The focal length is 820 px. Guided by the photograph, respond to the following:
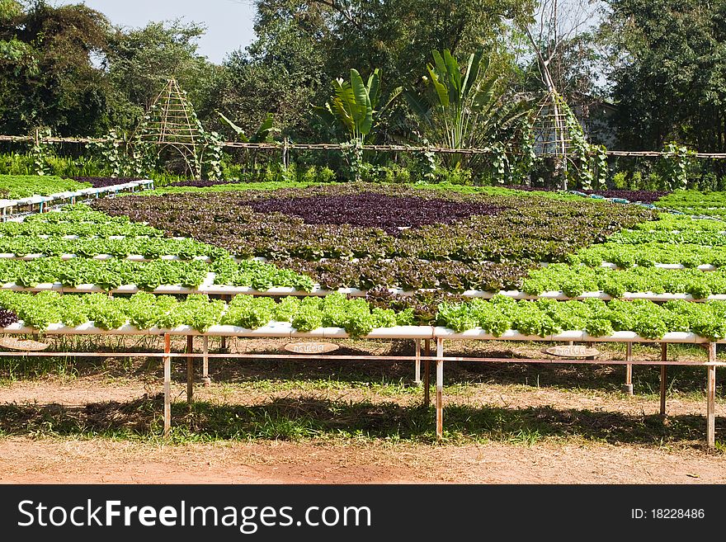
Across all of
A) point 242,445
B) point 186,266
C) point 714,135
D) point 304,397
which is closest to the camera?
point 242,445

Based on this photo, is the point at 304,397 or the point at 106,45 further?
the point at 106,45

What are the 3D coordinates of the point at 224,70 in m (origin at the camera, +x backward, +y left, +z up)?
(-43.19, 7.30, 10.58)

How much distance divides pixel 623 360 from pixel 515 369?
138 cm

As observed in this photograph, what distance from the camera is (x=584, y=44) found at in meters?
40.8

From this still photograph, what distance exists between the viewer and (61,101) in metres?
39.2

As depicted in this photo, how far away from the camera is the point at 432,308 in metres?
7.55

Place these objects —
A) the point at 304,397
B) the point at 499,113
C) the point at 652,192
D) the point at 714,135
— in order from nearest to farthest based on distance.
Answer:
1. the point at 304,397
2. the point at 652,192
3. the point at 499,113
4. the point at 714,135

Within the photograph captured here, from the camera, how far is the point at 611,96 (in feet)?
132

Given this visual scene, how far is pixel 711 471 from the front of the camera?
20.3 ft

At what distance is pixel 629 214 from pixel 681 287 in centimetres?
882

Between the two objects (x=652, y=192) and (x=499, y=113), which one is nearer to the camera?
(x=652, y=192)

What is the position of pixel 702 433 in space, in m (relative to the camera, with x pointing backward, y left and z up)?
(-7.09, -2.94, -1.41)

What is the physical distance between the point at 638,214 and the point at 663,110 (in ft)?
74.5

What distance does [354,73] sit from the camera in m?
30.8

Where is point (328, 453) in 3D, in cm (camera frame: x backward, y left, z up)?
(-646, 27, -144)

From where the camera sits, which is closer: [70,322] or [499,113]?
[70,322]

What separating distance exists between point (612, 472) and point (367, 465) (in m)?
1.83

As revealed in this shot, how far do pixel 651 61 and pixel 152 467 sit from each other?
3415cm

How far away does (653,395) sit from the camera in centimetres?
845

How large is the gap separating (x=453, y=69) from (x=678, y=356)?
24.1m

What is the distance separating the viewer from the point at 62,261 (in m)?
10.1

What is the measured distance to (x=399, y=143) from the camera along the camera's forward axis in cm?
3794
